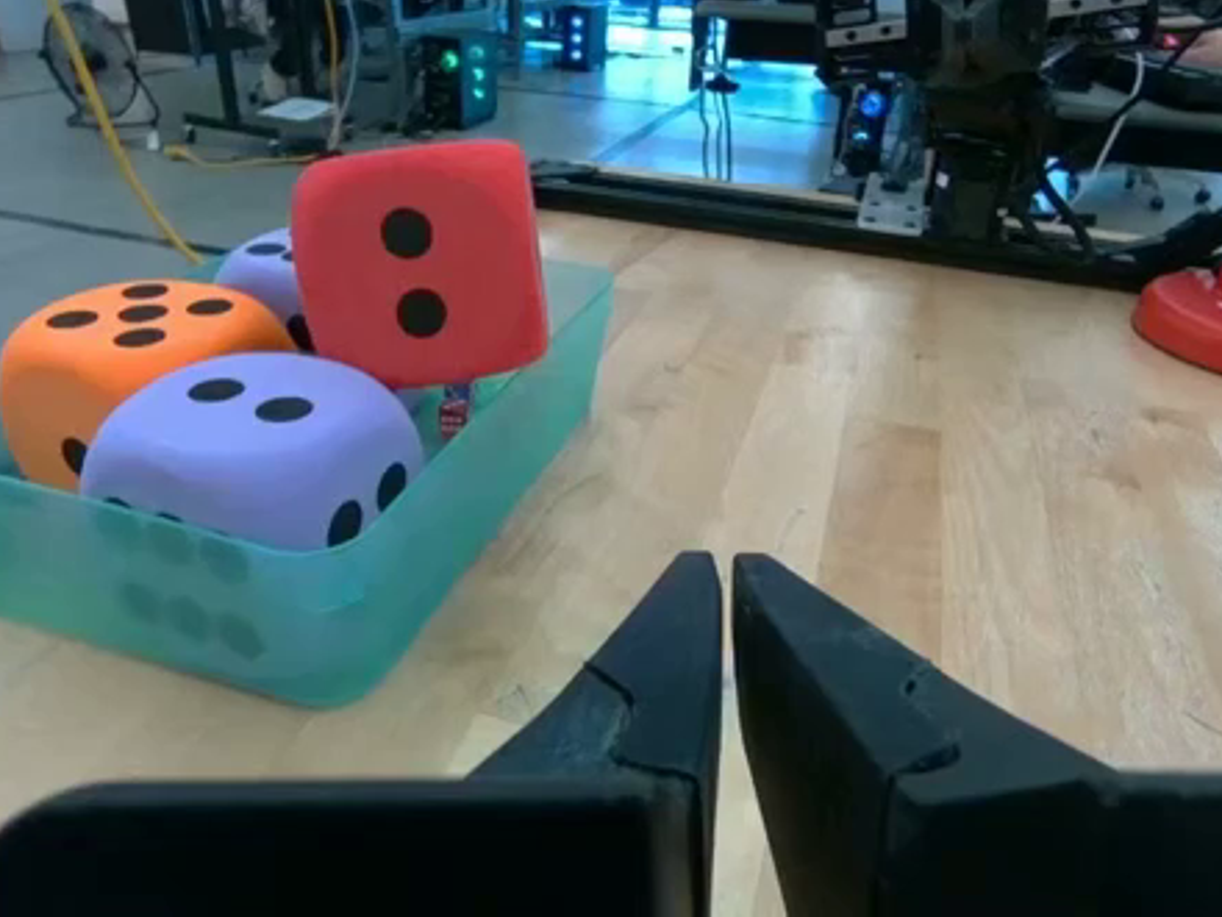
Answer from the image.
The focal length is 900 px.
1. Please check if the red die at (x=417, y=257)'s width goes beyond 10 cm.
no
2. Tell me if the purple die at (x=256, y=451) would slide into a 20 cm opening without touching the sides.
yes
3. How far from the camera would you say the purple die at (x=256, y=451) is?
252 mm
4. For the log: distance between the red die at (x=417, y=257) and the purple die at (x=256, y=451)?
85 mm
